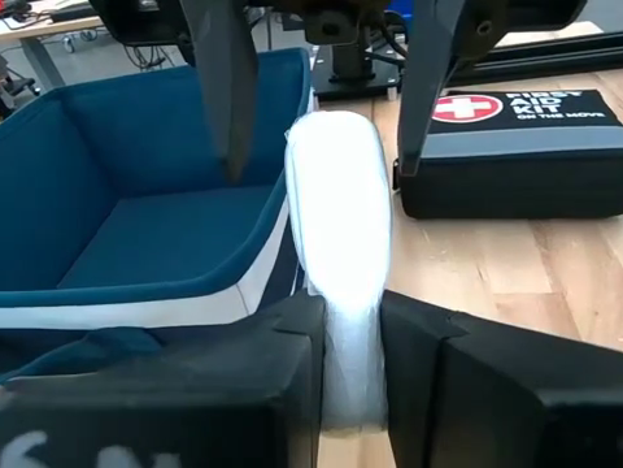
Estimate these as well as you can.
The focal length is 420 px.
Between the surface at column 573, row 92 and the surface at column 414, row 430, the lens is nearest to the surface at column 414, row 430.
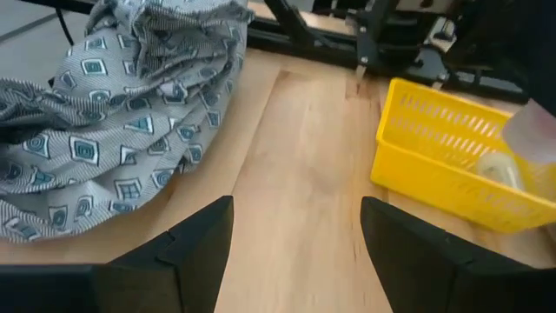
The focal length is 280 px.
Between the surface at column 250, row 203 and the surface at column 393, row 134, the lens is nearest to the surface at column 250, row 203.
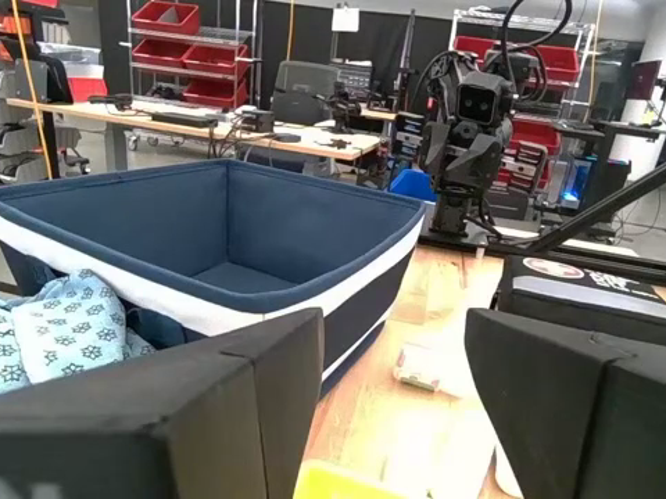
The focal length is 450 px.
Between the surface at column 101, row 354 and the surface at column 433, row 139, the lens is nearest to the surface at column 101, row 354.
